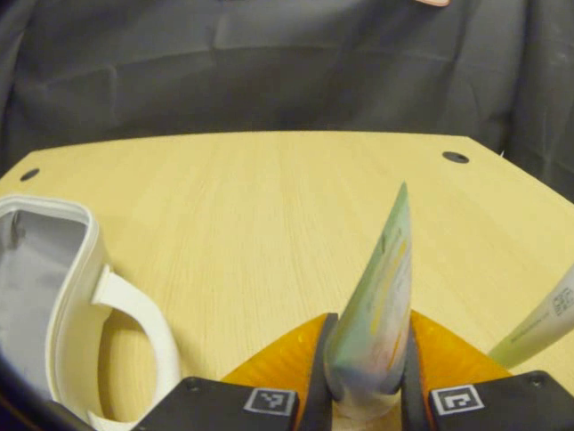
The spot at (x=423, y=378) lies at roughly 7.2 cm from the camera.
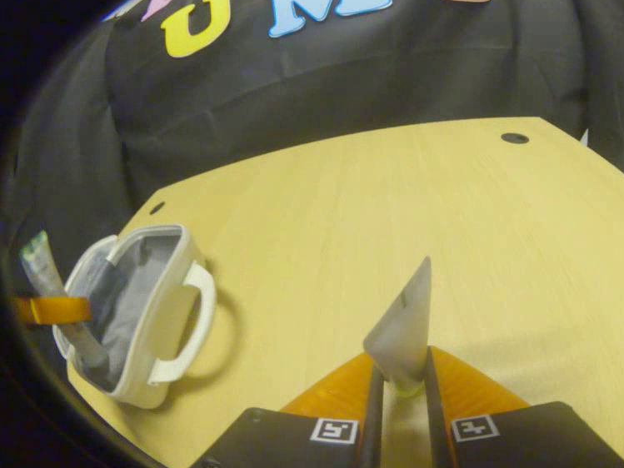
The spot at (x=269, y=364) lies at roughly 21.8 cm from the camera.
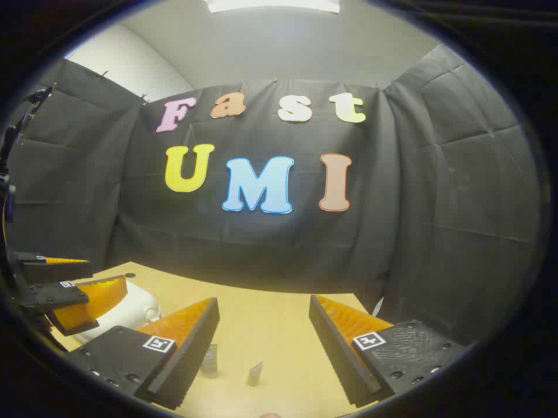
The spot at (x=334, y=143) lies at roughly 84.2 cm from the camera.
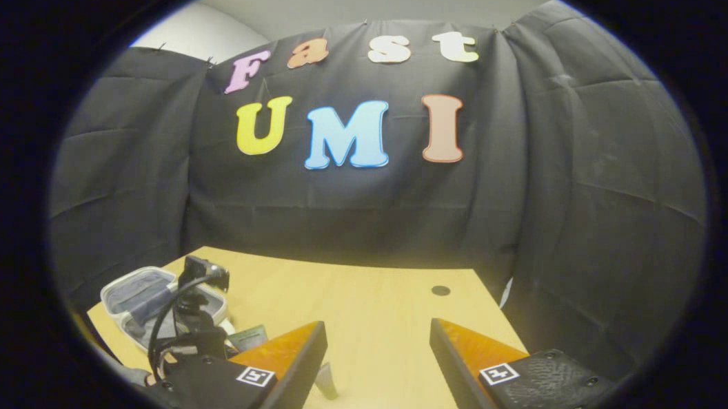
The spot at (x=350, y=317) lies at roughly 42.9 cm from the camera.
